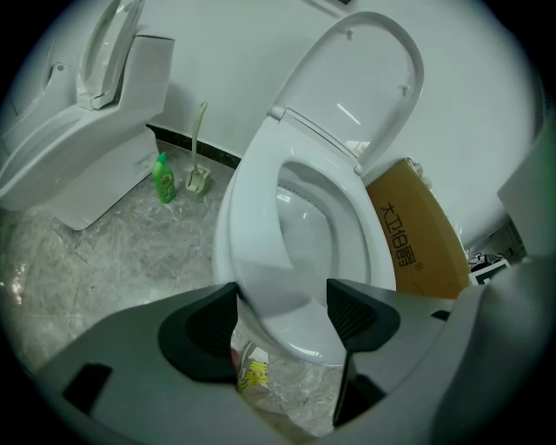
Find out if the surface at (313, 193) is farther than 40 in from the camera
(yes/no)
No.
the surface at (343, 191) further than 30 in from cam
(yes/no)
No.
How far back from the lens is the brush @ (198, 175)?
Approx. 20.9 in.
Compare the depth of the surface at (246, 129) and the surface at (377, 132); which is closer to the camera?
The surface at (377, 132).
Quick one: the surface at (334, 185) or the surface at (390, 190), which is farther out from the camera?
The surface at (390, 190).
Find out if the surface at (332, 129) is farther than 30 in from the camera
(yes/no)
No.
What's the as-the-crow-flies distance from the surface at (246, 129) to the brush @ (198, 175)?
Approx. 13.1 in.
Judging from the image, how far is the surface at (377, 132) from the surface at (313, 193)?
Approx. 12.8 in.
